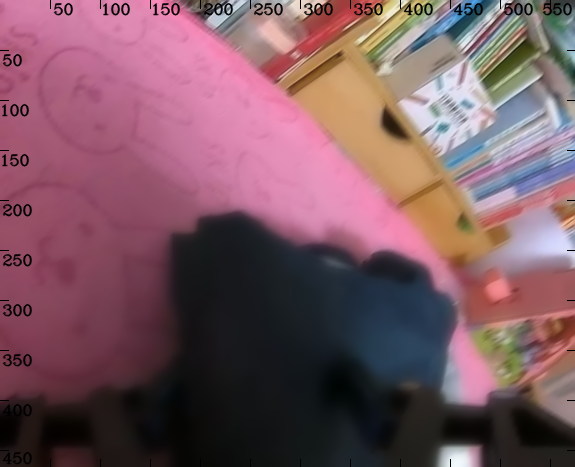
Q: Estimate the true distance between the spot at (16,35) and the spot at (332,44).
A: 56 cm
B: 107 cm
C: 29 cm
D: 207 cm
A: C
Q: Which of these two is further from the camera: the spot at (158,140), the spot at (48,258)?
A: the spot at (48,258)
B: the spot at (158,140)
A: B
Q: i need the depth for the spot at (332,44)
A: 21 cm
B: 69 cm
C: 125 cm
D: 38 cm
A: D
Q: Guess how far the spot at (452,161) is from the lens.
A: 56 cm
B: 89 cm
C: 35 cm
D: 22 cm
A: A
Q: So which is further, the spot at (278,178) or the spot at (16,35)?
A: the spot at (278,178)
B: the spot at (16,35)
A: A
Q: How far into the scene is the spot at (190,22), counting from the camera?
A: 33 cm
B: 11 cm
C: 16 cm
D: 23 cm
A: A
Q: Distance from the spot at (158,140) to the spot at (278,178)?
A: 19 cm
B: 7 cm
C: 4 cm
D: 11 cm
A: D
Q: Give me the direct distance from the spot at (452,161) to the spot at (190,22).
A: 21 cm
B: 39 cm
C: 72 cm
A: B
